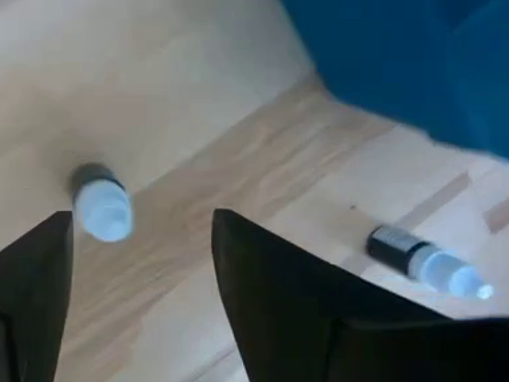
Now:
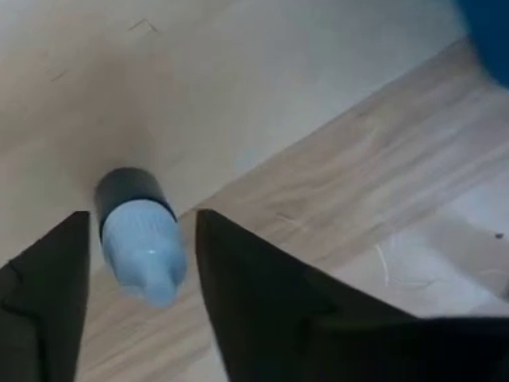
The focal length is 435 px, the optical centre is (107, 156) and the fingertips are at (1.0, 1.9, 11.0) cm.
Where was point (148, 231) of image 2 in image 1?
[106, 197]
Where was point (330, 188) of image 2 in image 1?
[234, 176]
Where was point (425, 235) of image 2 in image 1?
[303, 208]
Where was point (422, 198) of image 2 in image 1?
[298, 181]
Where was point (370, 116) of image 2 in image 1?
[257, 124]
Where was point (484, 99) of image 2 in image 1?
[331, 110]
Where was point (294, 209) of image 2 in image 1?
[211, 191]
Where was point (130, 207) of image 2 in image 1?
[96, 182]
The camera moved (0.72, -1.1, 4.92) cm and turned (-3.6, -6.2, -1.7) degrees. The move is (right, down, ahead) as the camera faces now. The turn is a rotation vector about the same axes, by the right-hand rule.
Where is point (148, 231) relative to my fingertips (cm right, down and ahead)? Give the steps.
Match in image 1: (106, 197)
Lens distortion: small
With the camera's turn undone = (106, 197) rotated by (3.6, 6.2, 1.7) degrees = (152, 170)
Disparity in y = 170 - 231 = -61 px
Pixels from centre = 170 - 156 = 14 px
Depth = (focal length · move down - pixels from centre · move ahead) / disparity = (435 · (-1.1) - 14 · 4.92) / (-61) = (-478.5 - 68.88) / (-61) = -547.38 / (-61) = 9.0 cm
Right of the camera = (x - centre x) · depth / focal length = (148 - 107) · 9.0 / 435 = 0.8 cm
Down from the camera = (y - centre y) · depth / focal length = (231 - 156) · 9.0 / 435 = 1.6 cm
From the fingertips = (right, down, depth) - fingertips = (0.8, 1.6, 9.0) - (1.0, 1.9, 11.0) = (-0.2, -0.3, -2.0) cm
Would closing now pinch that exact spot? yes
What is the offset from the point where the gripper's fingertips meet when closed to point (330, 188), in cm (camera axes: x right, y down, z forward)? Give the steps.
Match in image 1: (234, 176)
Lens distortion: small
With the camera's turn undone = (234, 176) rotated by (3.6, 6.2, 1.7) degrees = (287, 153)
Disparity in x = 287 - 330 = -43 px
Pixels from centre = 287 - 107 = 180 px
Depth = (focal length · move right - pixels from centre · move ahead) / disparity = (435 · 0.72 - 180 · 4.92) / (-43) = (313.2 - 885.6) / (-43) = -572.4 / (-43) = 13.3 cm
Right of the camera = (x - centre x) · depth / focal length = (330 - 107) · 13.3 / 435 = 6.8 cm
Down from the camera = (y - centre y) · depth / focal length = (188 - 156) · 13.3 / 435 = 1.0 cm
From the fingertips = (right, down, depth) - fingertips = (6.8, 1.0, 13.3) - (1.0, 1.9, 11.0) = (5.8, -0.9, 2.3) cm
Would closing now pinch that exact spot? no
